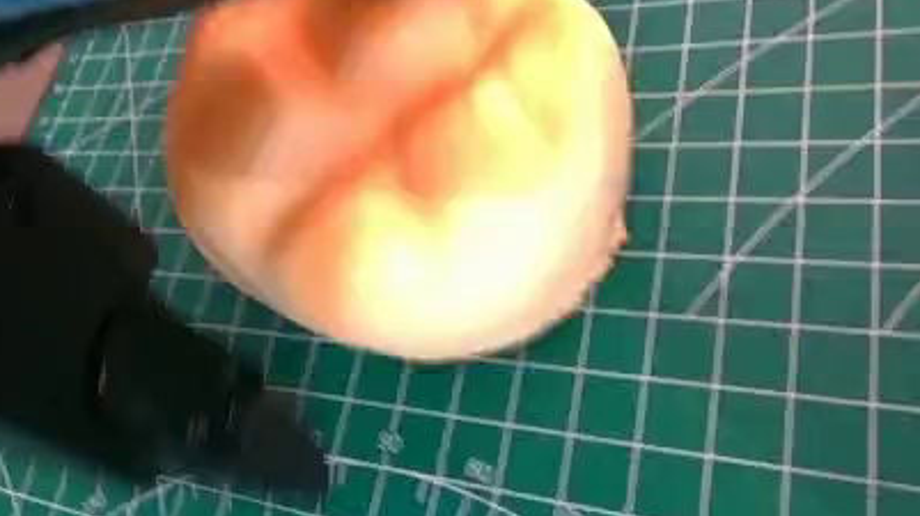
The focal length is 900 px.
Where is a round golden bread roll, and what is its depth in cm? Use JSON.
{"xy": [407, 154], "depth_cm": 12.5}
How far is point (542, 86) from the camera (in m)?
0.125
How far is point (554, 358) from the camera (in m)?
0.138
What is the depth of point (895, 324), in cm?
11.7
